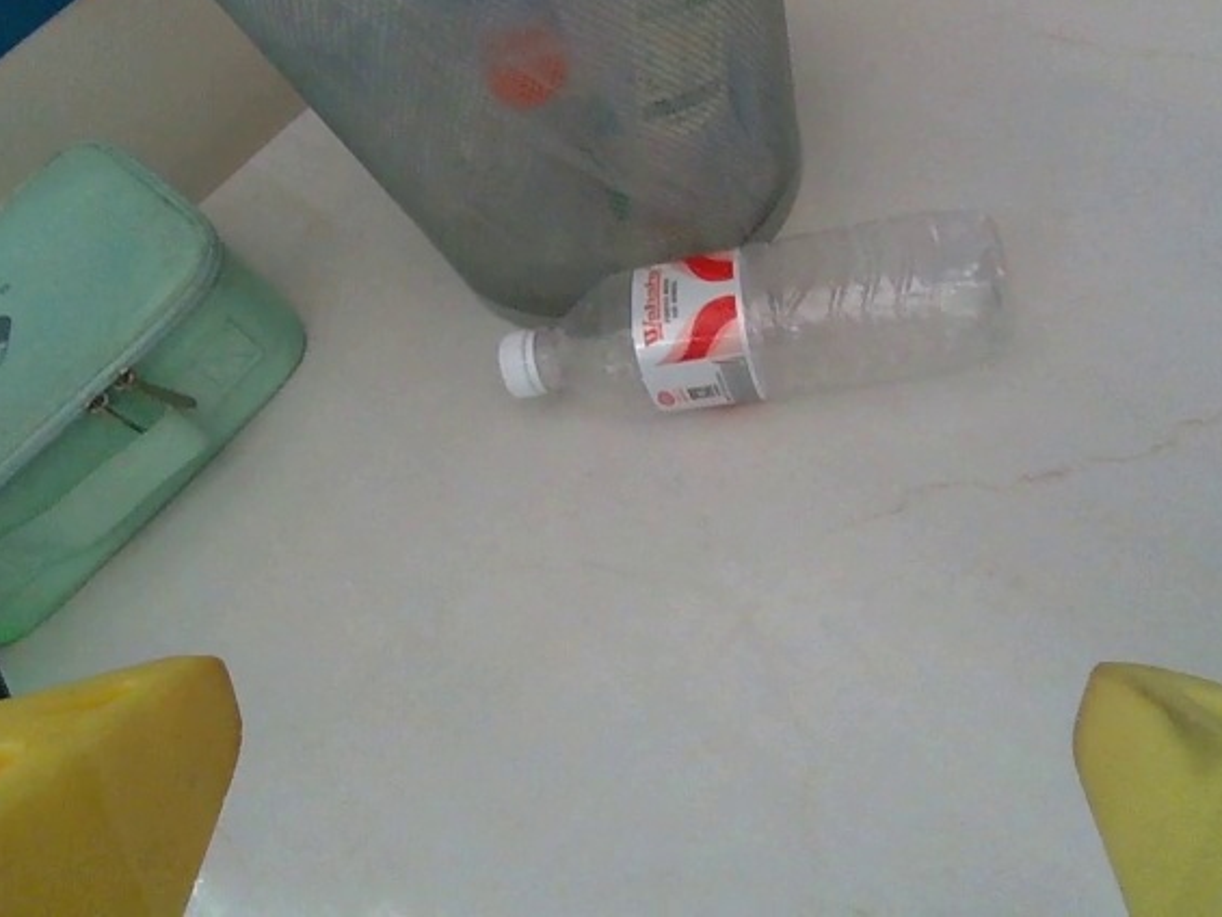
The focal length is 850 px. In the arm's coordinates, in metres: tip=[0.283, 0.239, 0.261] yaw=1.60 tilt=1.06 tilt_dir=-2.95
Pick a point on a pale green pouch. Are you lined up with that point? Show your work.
Pale green pouch: pixel (87, 379)
Spot straight below the gripper: (846, 868)
Offset right in the image ≈ -0.338 m
Offset up in the image ≈ 0.209 m
Image right, in the arm's axes = (cos(yaw), sin(yaw)) = (cos(1.60), sin(1.60)) = (-0.029, 1.000)
Image up, in the arm's axes = (-sin(yaw), cos(yaw)) = (-1.000, -0.029)
Move = offset right · image right + offset up · image up = -0.338 · (-0.029, 1.000) + 0.209 · (-1.000, -0.029) = (-0.199, -0.344) m
New position = tip + move = (0.283, 0.239) + (-0.199, -0.344) = (0.084, -0.105) m
Distance to move = √((-0.199)² + (-0.344)²) = 0.397 m
Lined up (within 0.02 m)? 0.397 ≥ 0.02, so no
